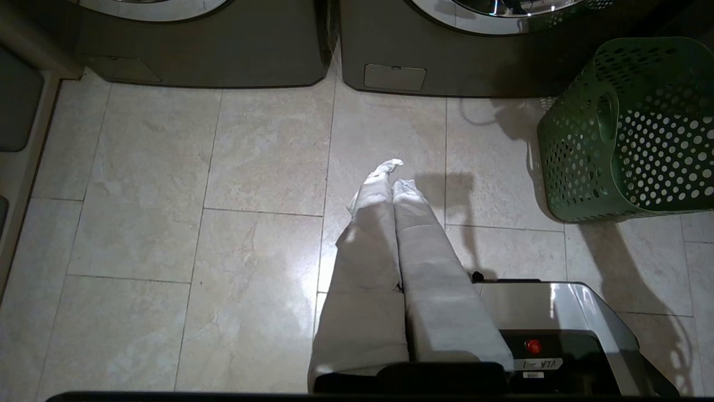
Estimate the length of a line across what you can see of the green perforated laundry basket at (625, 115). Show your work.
Physical size ≈ 39.3 cm
Edges: (624, 38), (628, 215)
Size in the image = √((628 − 624)² + (215 − 38)²) = 177 px
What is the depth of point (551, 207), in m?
1.004
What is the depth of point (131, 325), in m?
0.967
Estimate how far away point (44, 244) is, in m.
1.016
